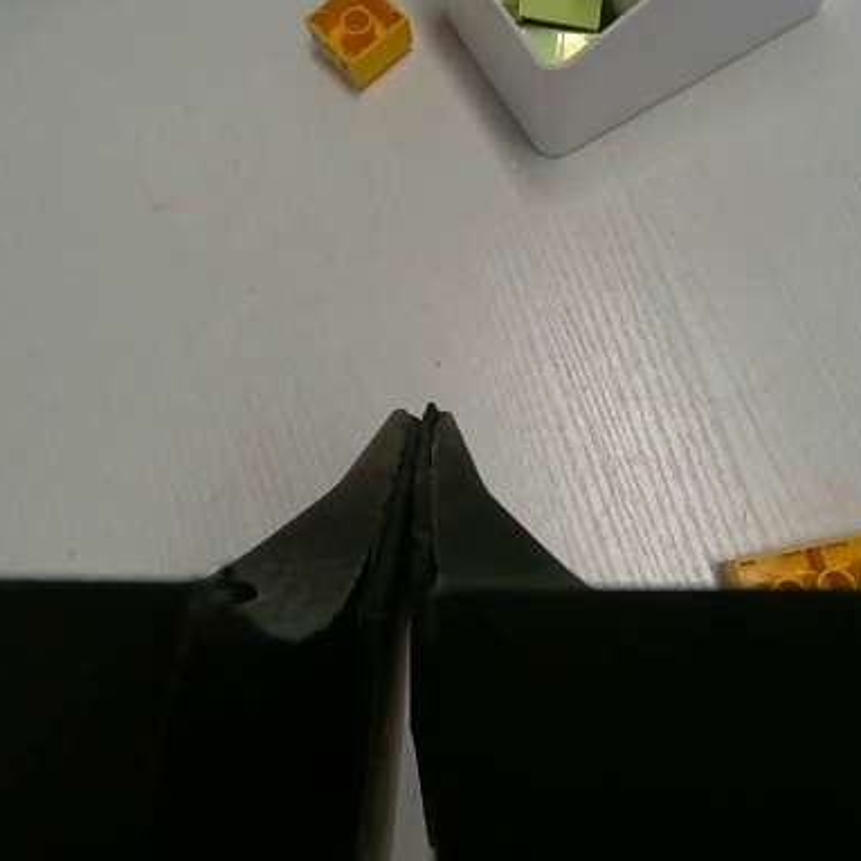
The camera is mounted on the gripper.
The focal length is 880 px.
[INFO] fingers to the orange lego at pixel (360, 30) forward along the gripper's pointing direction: 10.2 inches
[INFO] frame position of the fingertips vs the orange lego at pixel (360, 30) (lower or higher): lower
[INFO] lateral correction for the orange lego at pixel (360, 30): left
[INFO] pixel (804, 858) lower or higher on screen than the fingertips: lower
